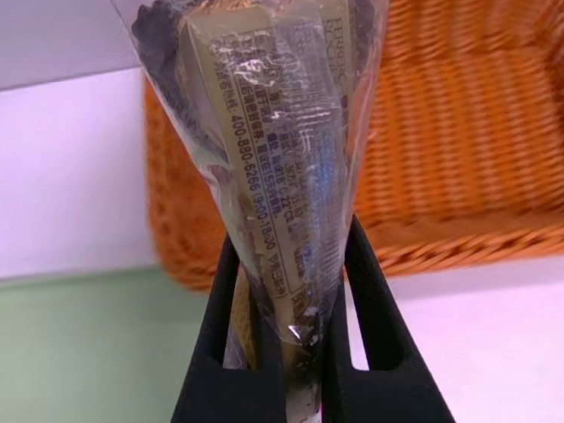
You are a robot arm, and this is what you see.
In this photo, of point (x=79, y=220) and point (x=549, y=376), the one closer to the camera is point (x=549, y=376).
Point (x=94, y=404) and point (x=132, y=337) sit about 52 millimeters from each other.
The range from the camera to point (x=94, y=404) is 324 millimeters.
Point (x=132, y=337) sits 336 millimeters from the camera.
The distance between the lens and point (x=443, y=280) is 335 millimeters.
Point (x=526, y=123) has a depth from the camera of 355 millimeters.
